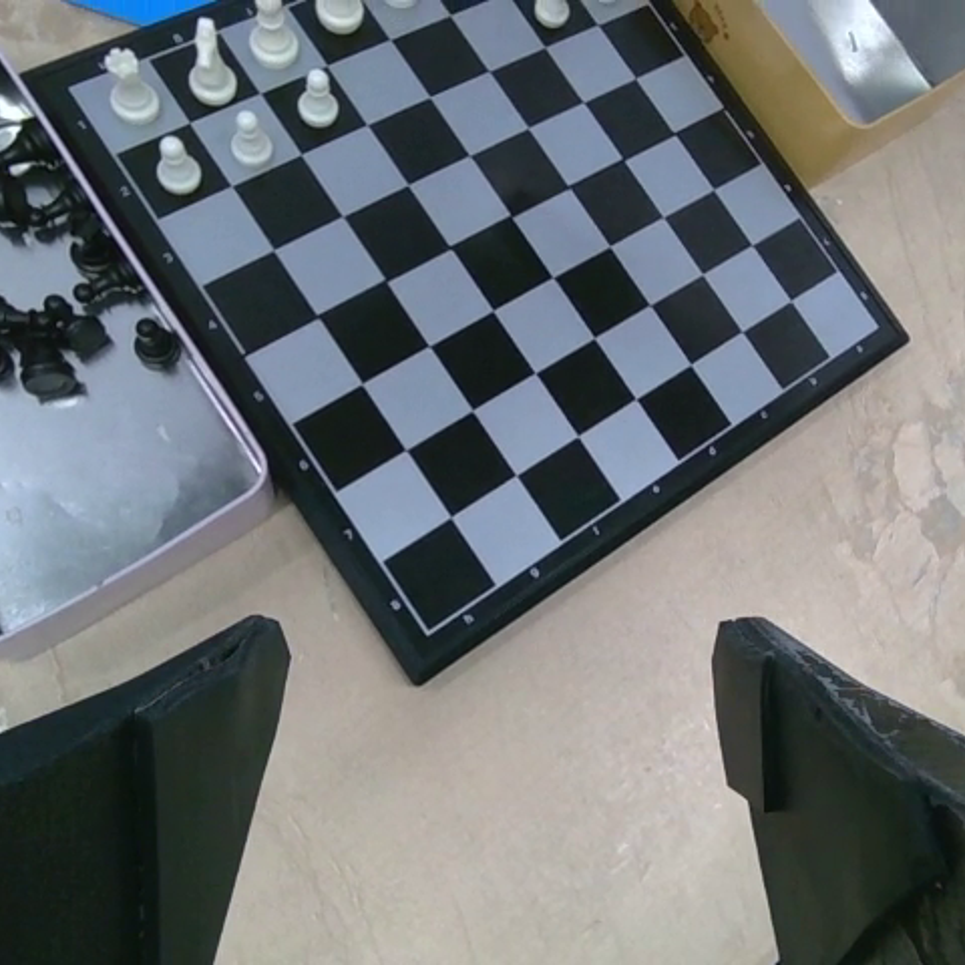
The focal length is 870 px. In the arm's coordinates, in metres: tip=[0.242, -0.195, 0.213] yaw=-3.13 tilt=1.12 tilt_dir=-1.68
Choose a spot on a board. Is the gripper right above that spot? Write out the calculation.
Board: at (521, 296)
Where the gripper would land: (412, 690)
Gap right in the picture ≈ 0.036 m
Gap up in the picture ≈ 0.161 m
Picture right, in the arm's axes = (cos(yaw), sin(yaw)) = (cos(-3.13), sin(-3.13)) = (-1.000, -0.012)
Picture up, in the arm's axes = (-sin(yaw), cos(yaw)) = (0.012, -1.000)
Move = gap right · picture right + gap up · picture up = 0.036 · (-1.000, -0.012) + 0.161 · (0.012, -1.000) = (-0.034, -0.161) m
Goal = tip + move = (0.242, -0.195) + (-0.034, -0.161) = (0.208, -0.356) m
Distance to move = √((-0.034)² + (-0.161)²) = 0.165 m
Lined up (within 0.02 m)? 0.165 ≥ 0.02, so no
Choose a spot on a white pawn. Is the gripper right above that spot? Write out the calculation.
White pawn: at (177, 169)
Where the gripper would land: (412, 690)
Gap right in the picture ≈ -0.104 m
Gap up in the picture ≈ 0.194 m
Picture right, in the arm's axes = (cos(yaw), sin(yaw)) = (cos(-3.13), sin(-3.13)) = (-1.000, -0.012)
Picture up, in the arm's axes = (-sin(yaw), cos(yaw)) = (0.012, -1.000)
Move = gap right · picture right + gap up · picture up = -0.104 · (-1.000, -0.012) + 0.194 · (0.012, -1.000) = (0.106, -0.193) m
Goal = tip + move = (0.242, -0.195) + (0.106, -0.193) = (0.348, -0.388) m
Distance to move = √(0.106² + (-0.193)²) = 0.220 m
Lined up (within 0.02 m)? 0.220 ≥ 0.02, so no
